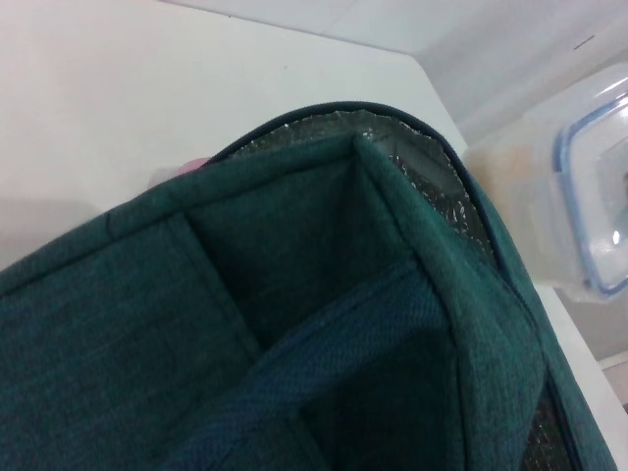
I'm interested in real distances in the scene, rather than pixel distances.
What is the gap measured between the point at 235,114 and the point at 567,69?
34.46 inches

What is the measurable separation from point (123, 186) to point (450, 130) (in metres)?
0.538

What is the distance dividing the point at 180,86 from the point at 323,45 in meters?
0.242

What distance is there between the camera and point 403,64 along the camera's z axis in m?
0.755

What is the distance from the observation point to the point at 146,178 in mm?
346

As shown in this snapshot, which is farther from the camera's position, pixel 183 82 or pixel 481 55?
pixel 481 55

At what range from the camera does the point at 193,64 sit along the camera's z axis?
0.433m

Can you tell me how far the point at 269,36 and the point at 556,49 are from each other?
0.631 meters

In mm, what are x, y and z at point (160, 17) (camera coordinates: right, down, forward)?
(-105, -158, 431)

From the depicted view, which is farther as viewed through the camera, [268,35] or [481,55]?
[481,55]

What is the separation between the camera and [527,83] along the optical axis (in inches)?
42.29

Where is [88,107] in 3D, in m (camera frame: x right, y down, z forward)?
(-0.123, -0.074, 0.340)

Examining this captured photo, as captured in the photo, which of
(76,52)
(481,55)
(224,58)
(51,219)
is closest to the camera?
(51,219)

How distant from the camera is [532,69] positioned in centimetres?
101.5

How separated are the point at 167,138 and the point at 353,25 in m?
0.311

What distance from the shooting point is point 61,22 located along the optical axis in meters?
0.357

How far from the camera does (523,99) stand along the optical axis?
3.806 feet

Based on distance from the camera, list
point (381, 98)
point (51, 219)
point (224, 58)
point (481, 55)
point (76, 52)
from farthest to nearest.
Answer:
point (481, 55)
point (381, 98)
point (224, 58)
point (76, 52)
point (51, 219)

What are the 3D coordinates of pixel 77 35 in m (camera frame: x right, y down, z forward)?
(-0.138, -0.121, 0.361)

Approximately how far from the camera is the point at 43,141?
1.008ft

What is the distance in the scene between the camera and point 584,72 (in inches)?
46.20

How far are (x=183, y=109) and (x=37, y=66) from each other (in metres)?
0.096
